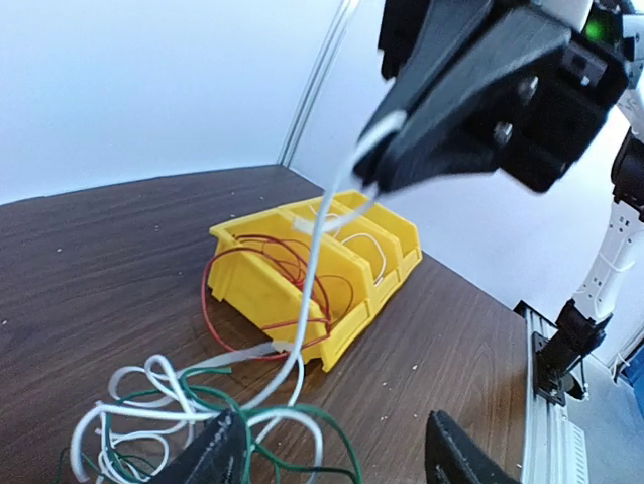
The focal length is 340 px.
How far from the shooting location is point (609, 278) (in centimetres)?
35.7

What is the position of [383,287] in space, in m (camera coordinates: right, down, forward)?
(0.079, 0.059, 0.434)

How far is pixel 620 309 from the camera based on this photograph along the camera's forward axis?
1.806 feet

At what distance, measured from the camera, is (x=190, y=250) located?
41.9cm

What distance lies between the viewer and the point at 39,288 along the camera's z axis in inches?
10.31

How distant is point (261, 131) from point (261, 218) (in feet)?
1.499

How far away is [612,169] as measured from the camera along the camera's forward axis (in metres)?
0.314

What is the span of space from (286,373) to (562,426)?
16.53 inches

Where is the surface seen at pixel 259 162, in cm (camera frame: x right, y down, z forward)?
(-15.9, -20.5, 84.7)

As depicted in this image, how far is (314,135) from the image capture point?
864mm

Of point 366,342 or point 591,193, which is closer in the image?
point 366,342

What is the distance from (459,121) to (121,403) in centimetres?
28.5

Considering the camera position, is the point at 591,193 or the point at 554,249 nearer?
the point at 591,193

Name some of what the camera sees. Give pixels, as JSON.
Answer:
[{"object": "white cable", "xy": [313, 263]}]

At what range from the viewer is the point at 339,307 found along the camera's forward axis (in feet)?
1.337

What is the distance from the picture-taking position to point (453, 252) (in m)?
0.749

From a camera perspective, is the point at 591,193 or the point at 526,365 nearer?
the point at 526,365

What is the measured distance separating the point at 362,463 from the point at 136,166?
1.856 feet
